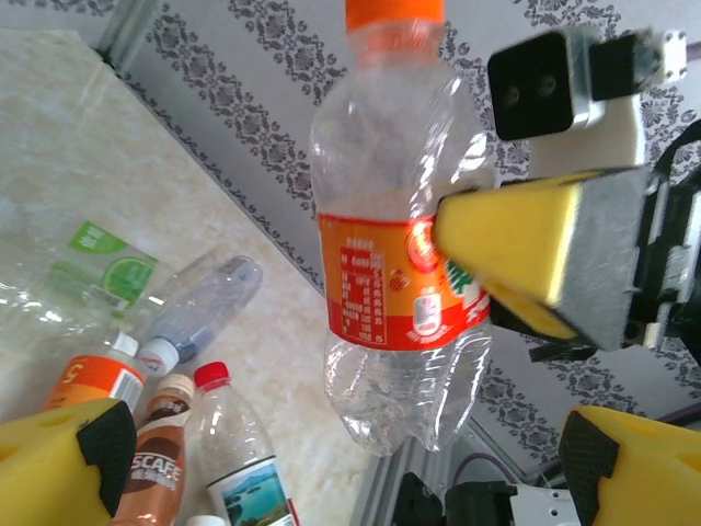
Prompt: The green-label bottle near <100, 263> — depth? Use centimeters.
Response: Around 37.4 cm.

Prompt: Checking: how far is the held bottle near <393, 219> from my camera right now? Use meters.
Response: Around 0.123 m.

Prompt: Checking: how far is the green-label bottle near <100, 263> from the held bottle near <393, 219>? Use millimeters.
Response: Around 338 mm.

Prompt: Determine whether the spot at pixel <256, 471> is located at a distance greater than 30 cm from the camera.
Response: Yes.

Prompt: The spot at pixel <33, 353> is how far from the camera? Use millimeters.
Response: Around 347 mm.

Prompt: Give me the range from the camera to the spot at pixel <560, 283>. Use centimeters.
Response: Around 11.7 cm.

